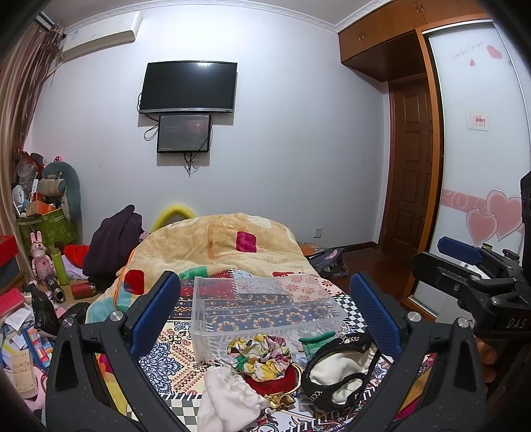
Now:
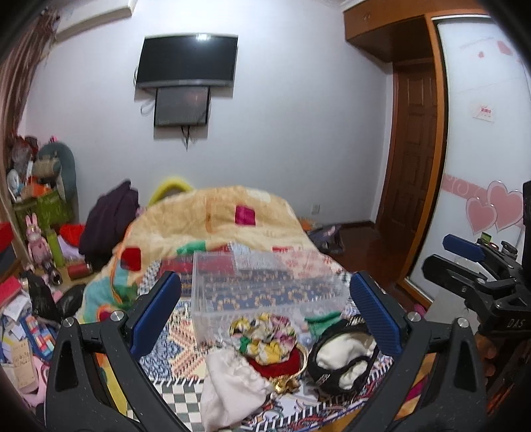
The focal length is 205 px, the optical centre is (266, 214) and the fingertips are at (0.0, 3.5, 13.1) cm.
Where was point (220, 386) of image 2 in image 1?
[217, 400]
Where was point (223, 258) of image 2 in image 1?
[224, 282]
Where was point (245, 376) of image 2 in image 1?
[240, 392]
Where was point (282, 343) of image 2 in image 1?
[277, 362]
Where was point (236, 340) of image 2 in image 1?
[233, 359]
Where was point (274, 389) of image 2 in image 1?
[269, 405]
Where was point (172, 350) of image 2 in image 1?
[172, 367]
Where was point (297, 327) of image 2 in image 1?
[294, 347]
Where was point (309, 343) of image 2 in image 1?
[304, 362]
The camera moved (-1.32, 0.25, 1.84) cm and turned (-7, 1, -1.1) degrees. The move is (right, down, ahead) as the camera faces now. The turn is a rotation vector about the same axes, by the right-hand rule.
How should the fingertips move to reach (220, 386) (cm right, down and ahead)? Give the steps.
In image 1: (217, 400)
Lens distortion: too large to triangulate
Depth by eye ≈ 16.5 cm
Right of the camera ≈ -5.1 cm
Down from the camera ≈ 19.4 cm
From the fingertips = (right, down, depth) - fingertips = (-5.1, 19.4, 16.5) - (0.0, 3.5, 13.1) = (-5.1, 15.9, 3.4) cm
Between the fingers? no
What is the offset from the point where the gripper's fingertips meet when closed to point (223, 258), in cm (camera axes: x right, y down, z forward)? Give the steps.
In image 1: (224, 282)
Lens distortion: small
Corrected for the turn = (224, 282) rotated by (7, -1, 1.1) degrees = (221, 255)
Disparity in y = 255 - 258 = -3 px, too small to triangulate
Depth by eye ≈ 38.2 cm
Right of the camera ≈ -8.2 cm
Down from the camera ≈ 8.4 cm
From the fingertips = (right, down, depth) - fingertips = (-8.2, 8.4, 38.2) - (0.0, 3.5, 13.1) = (-8.2, 4.9, 25.1) cm
Between the fingers? no
